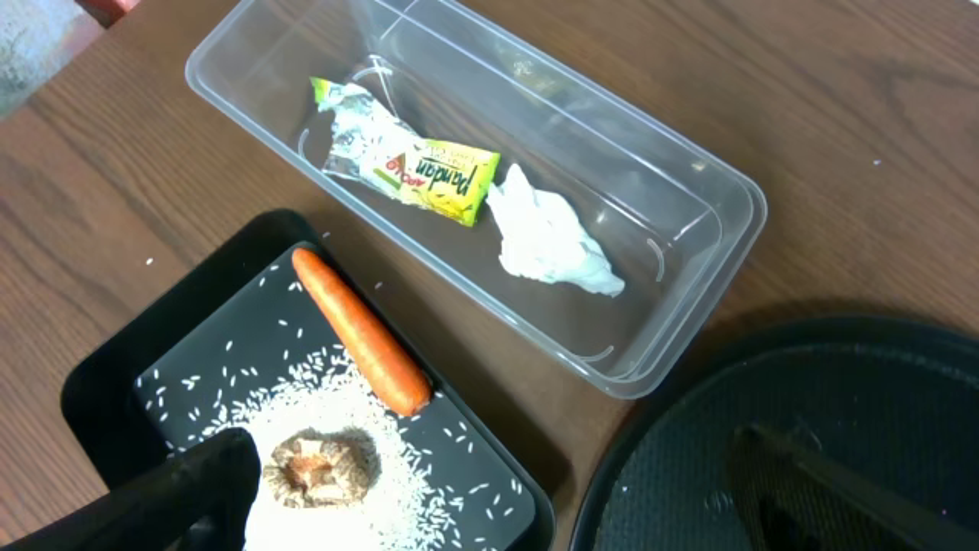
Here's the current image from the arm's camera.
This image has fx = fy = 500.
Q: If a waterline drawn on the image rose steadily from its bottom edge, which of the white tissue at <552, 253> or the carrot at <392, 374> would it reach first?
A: the carrot
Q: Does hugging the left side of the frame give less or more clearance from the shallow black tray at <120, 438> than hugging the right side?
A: less
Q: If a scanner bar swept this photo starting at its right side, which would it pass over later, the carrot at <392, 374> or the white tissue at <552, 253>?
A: the carrot
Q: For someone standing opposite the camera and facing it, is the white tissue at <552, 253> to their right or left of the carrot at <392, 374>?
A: left
